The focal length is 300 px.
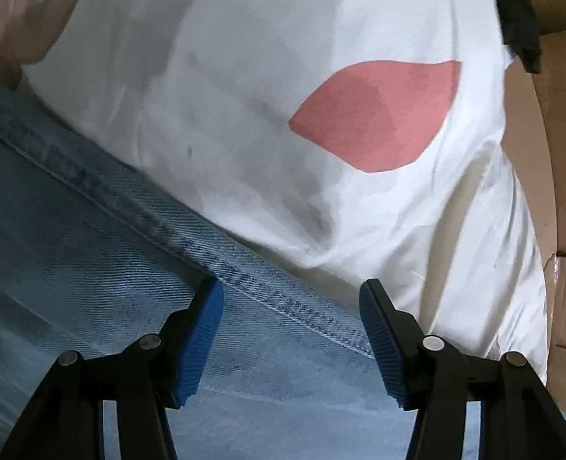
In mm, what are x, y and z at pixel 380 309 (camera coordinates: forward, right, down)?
(95, 33, 28)

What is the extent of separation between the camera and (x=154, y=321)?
0.114 metres

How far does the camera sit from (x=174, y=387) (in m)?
0.064

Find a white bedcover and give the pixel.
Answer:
(252, 32)

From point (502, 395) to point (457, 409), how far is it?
1.8 centimetres

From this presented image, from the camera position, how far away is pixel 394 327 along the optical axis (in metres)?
0.085

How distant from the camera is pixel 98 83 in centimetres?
8.9

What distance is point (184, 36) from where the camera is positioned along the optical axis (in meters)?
0.086

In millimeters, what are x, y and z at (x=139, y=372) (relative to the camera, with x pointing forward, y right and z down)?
(64, -37, 37)

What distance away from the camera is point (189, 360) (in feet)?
0.251

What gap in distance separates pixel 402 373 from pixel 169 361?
0.063m

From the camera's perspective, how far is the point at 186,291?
0.116 meters

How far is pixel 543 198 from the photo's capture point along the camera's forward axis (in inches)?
9.40
